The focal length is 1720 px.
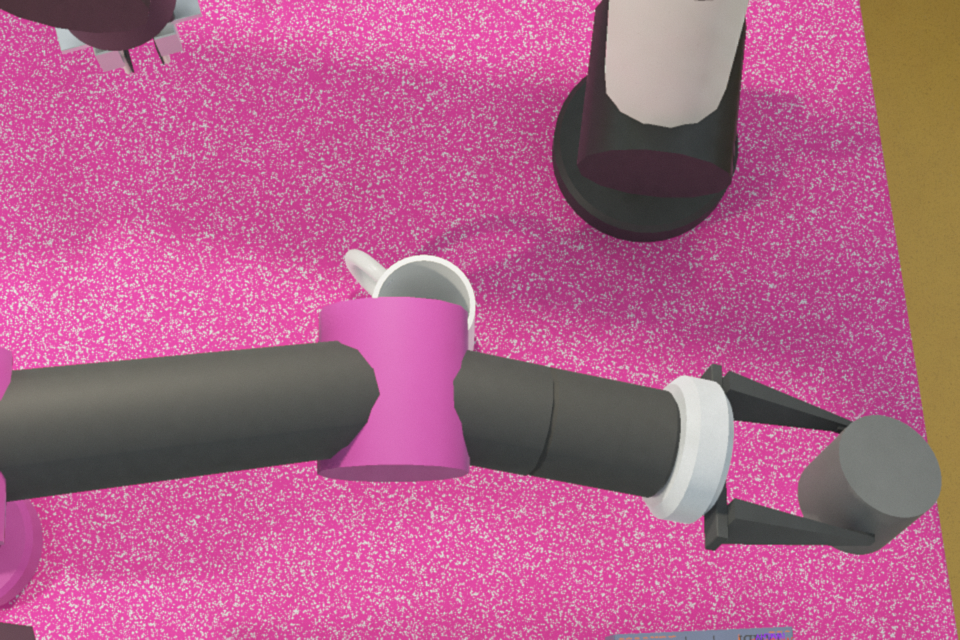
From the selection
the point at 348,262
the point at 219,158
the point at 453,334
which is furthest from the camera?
the point at 219,158

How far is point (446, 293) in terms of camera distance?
1163 mm

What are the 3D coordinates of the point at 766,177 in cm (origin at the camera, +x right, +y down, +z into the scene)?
(20.3, -10.1, 121.7)

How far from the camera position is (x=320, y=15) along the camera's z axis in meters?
1.239

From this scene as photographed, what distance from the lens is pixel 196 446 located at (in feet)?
2.374

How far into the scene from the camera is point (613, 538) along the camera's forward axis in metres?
1.164

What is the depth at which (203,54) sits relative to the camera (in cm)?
123.2

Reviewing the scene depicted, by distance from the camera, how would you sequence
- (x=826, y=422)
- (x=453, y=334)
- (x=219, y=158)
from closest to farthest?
(x=453, y=334)
(x=826, y=422)
(x=219, y=158)

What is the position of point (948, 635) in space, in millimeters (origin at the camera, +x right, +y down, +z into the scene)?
(315, 212, 1153)

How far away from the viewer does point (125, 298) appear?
3.920 ft

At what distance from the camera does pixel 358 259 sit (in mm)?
1104

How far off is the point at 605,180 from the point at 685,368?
6.32 inches

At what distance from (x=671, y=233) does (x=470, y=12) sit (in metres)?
0.220

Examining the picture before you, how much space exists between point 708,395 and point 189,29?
58.0 centimetres

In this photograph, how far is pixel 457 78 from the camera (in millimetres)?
1230

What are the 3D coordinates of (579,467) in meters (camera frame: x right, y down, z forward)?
(0.047, 0.069, 0.805)

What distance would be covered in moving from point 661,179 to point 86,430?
49.9 centimetres

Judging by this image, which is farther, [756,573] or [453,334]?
[756,573]

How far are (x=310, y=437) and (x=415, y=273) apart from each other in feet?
1.222

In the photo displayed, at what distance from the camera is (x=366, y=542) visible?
3.811ft

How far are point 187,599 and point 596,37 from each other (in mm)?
460

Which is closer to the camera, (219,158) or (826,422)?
(826,422)
